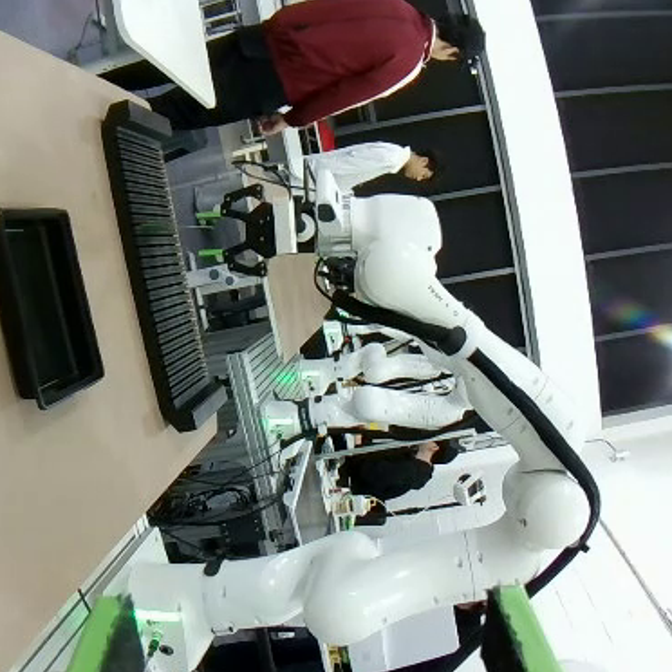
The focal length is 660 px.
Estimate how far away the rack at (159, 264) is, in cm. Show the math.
Actual size ~ 49.3 cm
Edges: (130, 105), (194, 428)
Size in pixels = sqrt((194 - 130)**2 + (428 - 105)**2) = 329 px
Distance = focal length * actual size / size in pixels = 660 * 49.3 / 329 = 98.9 cm
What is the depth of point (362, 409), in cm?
221.2
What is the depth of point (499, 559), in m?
0.87
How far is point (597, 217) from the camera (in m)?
4.75
